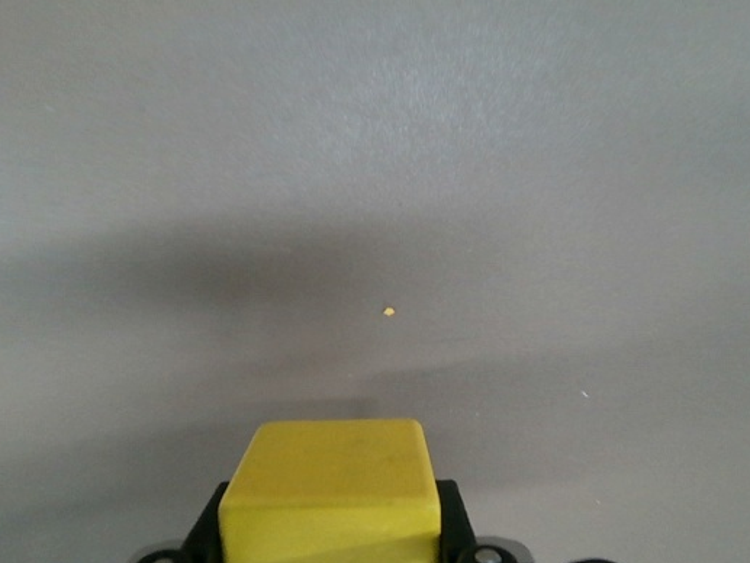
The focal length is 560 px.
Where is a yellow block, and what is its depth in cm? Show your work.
Pixel: (331, 501)
Edges: (221, 534), (438, 534)
Span in the image = 438 − 221 = 217 px
True span ≈ 4.9 cm
Distance = focal length × true span / span in the image = 560 × 4.9 / 217 = 12.6 cm
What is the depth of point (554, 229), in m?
0.20
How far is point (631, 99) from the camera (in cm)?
19.0
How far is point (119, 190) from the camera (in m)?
0.19
